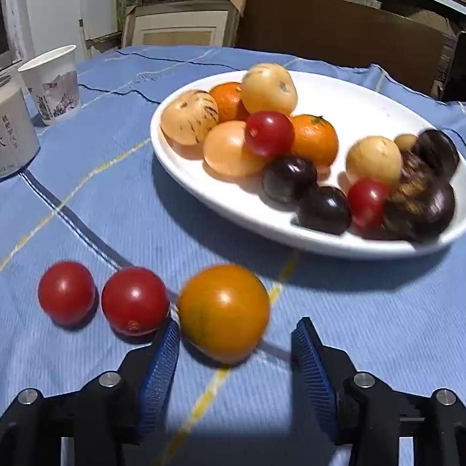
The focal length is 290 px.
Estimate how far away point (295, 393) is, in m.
0.11
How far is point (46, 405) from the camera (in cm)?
6.3
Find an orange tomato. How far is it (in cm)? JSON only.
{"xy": [224, 311], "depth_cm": 10.2}
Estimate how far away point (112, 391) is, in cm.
6.9
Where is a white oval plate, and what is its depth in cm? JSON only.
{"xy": [335, 91], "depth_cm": 26.8}
